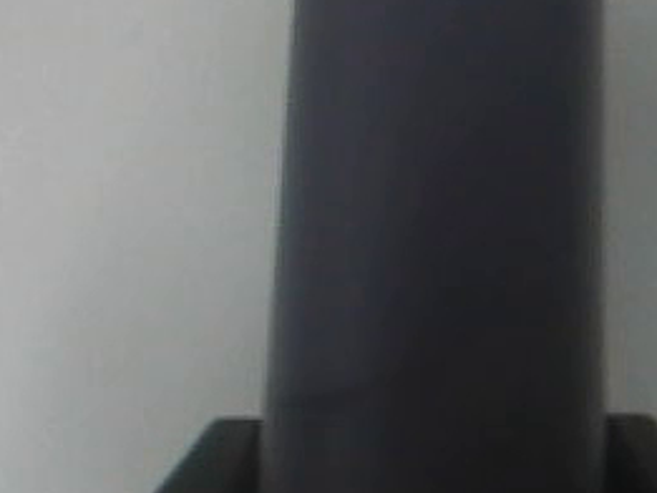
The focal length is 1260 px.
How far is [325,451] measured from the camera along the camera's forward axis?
0.105 m

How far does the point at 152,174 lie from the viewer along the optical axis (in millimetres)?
209

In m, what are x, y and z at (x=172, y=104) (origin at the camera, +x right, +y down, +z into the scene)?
(-0.025, -0.023, 0.208)

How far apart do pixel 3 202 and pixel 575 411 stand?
12.6cm

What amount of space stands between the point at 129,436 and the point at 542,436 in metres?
0.120

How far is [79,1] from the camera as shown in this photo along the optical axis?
0.674 feet

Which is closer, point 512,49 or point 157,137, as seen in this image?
point 512,49

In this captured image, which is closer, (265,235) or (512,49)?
(512,49)

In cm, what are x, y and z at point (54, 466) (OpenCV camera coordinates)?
(-4.4, 3.6, 21.2)

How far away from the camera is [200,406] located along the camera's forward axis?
21.3 cm

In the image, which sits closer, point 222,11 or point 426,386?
point 426,386

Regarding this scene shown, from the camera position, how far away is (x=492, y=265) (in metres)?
0.107

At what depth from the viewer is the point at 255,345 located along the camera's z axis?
213 millimetres

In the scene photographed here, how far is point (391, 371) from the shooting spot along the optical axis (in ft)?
0.344

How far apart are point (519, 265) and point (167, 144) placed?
0.112 m

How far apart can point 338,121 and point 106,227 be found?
104 mm

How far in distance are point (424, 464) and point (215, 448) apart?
0.062 ft

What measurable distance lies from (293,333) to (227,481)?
1.4cm

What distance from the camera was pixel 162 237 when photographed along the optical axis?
0.690ft

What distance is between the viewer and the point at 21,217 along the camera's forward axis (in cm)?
20.8

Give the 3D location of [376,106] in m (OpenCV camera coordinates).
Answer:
(0.004, -0.012, 0.111)
